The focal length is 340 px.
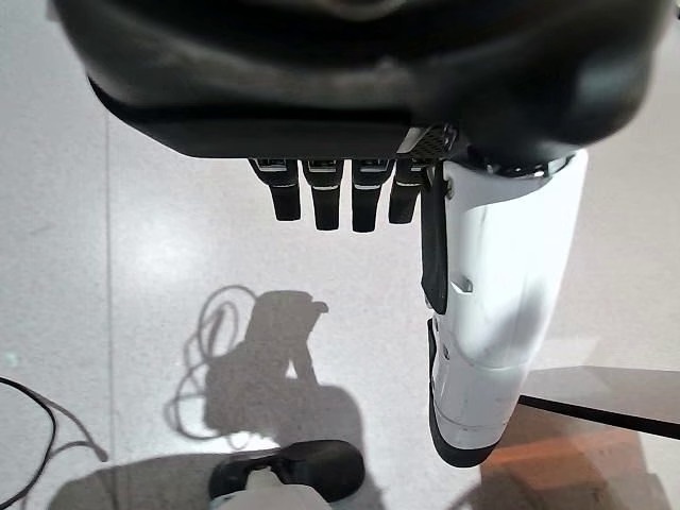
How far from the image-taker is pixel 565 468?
1.651ft

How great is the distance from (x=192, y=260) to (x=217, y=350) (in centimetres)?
14.4

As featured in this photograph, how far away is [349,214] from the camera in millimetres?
628

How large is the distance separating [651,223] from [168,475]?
97.7 centimetres

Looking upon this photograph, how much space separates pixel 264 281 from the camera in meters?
0.54

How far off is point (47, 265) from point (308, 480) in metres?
0.47

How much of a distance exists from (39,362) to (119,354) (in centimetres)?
9.4

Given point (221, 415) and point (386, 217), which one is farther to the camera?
point (386, 217)

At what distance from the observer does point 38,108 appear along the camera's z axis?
1.965 ft

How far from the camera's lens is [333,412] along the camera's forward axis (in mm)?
482

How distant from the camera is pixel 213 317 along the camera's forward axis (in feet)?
1.66

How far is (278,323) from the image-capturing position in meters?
0.52

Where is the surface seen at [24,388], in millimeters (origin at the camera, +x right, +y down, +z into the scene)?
(-410, 175, 432)

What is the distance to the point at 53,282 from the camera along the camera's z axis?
0.49m

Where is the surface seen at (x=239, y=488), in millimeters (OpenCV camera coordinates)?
(-128, 274, 397)

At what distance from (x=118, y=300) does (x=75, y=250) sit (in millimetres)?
105

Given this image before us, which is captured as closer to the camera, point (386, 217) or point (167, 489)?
point (167, 489)

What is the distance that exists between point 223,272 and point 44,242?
26.0 centimetres

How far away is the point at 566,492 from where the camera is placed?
49.0 cm

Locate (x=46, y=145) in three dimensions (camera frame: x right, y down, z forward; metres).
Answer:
(-0.506, -0.173, 0.573)
